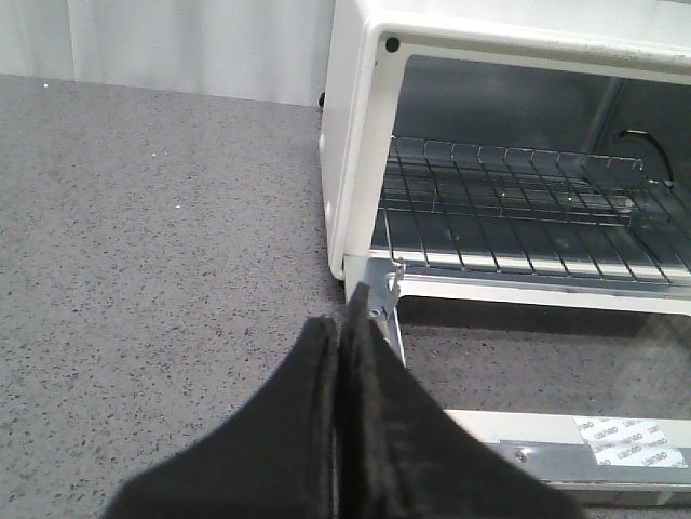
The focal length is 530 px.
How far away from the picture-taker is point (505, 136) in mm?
560

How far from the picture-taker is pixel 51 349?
12.93 inches

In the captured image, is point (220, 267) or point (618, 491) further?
point (220, 267)

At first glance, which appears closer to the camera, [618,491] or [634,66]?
[618,491]

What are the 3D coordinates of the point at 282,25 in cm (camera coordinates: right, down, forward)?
(-8.0, -26.0, 66.1)

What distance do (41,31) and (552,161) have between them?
614 mm

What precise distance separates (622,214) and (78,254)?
0.471 metres

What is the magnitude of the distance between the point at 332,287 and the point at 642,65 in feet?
0.819

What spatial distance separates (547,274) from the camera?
15.44 inches

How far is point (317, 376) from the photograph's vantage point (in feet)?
0.301

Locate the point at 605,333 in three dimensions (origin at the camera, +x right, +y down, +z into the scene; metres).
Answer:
(0.197, 0.074, 0.406)

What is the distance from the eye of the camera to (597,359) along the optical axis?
38.2 cm

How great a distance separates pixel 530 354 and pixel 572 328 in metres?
0.052

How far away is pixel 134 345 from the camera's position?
33.9cm

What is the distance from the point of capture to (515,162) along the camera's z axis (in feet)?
1.826

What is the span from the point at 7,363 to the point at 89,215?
0.163 m

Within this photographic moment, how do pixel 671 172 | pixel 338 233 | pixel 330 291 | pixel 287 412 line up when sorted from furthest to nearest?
1. pixel 671 172
2. pixel 330 291
3. pixel 338 233
4. pixel 287 412

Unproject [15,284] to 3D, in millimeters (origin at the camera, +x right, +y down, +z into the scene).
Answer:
(-230, 34, 371)

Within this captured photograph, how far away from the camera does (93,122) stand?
0.592 metres

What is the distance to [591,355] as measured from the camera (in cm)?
38.5

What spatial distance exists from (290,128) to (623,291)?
16.28 inches

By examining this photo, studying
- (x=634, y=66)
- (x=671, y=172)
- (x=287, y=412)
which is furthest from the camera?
(x=671, y=172)

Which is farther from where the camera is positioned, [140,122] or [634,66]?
[140,122]
